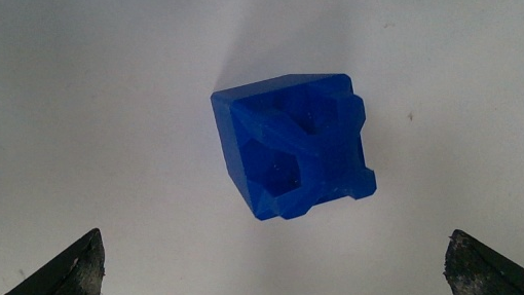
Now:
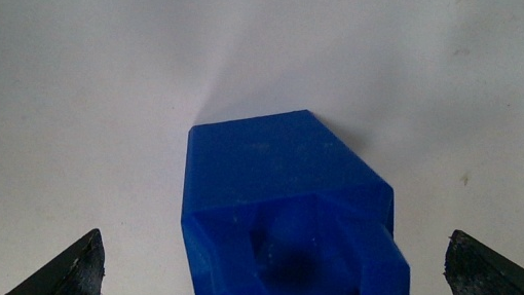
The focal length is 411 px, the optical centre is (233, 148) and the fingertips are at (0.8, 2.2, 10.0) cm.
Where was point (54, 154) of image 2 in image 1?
[114, 122]
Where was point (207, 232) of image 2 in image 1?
[246, 107]
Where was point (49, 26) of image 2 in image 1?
[109, 28]
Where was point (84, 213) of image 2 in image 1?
[138, 167]
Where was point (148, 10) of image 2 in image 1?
[175, 13]
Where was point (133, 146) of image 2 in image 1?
[170, 111]
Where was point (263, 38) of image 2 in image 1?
[256, 26]
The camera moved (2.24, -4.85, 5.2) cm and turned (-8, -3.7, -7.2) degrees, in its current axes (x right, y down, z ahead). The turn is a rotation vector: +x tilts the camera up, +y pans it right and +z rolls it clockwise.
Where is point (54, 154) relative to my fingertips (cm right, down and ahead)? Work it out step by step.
Same point in image 1: (114, 122)
Lens distortion: small
Without the rotation = (114, 122) rotated by (8, 3.7, 7.2) degrees = (148, 51)
Shift in y = 51 - 154 = -103 px
Pixels from centre = 51 - 148 = -97 px
Depth = (focal length × move down - pixels from centre × move ahead) / shift = (411 × (-4.85) - (-97) × 5.2) / (-103) = (-1993.35 - (-504.4)) / (-103) = -1488.95 / (-103) = 14.5 cm
Right of the camera = (x - centre x) × depth / focal length = (54 - 233) × 14.5 / 411 = -6.3 cm
Down from the camera = (y - centre y) × depth / focal length = (154 - 148) × 14.5 / 411 = 0.2 cm
From the fingertips = (right, down, depth) - fingertips = (-6.3, 0.2, 14.5) - (0.8, 2.2, 10.0) = (-7.1, -2.0, 4.5) cm
Between the fingers? no
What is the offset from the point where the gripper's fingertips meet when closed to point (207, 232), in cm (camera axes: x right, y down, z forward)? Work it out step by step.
Same point in image 1: (246, 107)
Lens distortion: small
Without the rotation = (246, 107) rotated by (8, 3.7, 7.2) degrees = (282, 51)
Shift in y = 51 - 232 = -181 px
Pixels from centre = 51 - 148 = -97 px
Depth = (focal length × move down - pixels from centre × move ahead) / shift = (411 × (-4.85) - (-97) × 5.2) / (-181) = (-1993.35 - (-504.4)) / (-181) = -1488.95 / (-181) = 8.2 cm
Right of the camera = (x - centre x) × depth / focal length = (207 - 233) × 8.2 / 411 = -0.5 cm
Down from the camera = (y - centre y) × depth / focal length = (232 - 148) × 8.2 / 411 = 1.7 cm
From the fingertips = (right, down, depth) - fingertips = (-0.5, 1.7, 8.2) - (0.8, 2.2, 10.0) = (-1.3, -0.5, -1.8) cm
Between the fingers? maybe
